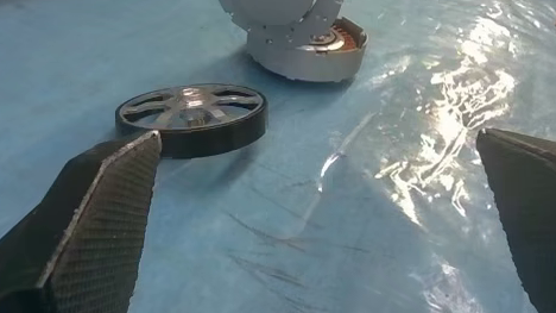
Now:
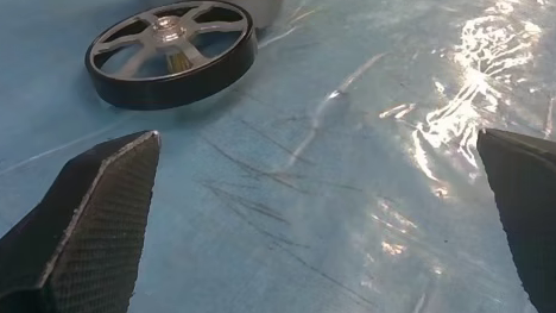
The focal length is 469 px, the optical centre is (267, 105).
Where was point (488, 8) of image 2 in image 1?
[465, 60]
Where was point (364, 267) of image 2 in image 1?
out of view
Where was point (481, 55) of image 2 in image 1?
[463, 109]
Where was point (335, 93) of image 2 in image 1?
[335, 156]
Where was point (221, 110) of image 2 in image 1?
[233, 179]
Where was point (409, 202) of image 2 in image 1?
[411, 260]
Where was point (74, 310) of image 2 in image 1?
on the gripper
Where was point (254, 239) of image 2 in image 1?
[277, 305]
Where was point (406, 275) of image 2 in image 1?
out of view
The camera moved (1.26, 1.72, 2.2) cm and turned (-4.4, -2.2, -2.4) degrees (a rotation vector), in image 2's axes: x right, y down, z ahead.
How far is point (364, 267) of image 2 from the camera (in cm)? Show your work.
In image 1: out of view, so can't triangulate
Depth by eye ≈ 16.6 cm
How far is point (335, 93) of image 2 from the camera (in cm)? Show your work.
In image 1: (335, 156)
Lens distortion: small
With the camera's turn undone = (335, 156) rotated by (4.4, 2.2, 2.4) degrees = (352, 123)
Parallax in y = 123 - 93 = 30 px
Pixels from centre = 123 - 105 = 18 px
Depth = (focal length · move down - pixels from centre · move ahead) / parallax = (469 · 1.72 - 18 · 2.2) / 30 = (806.68 - 39.6) / 30 = 767.08 / 30 = 25.6 cm
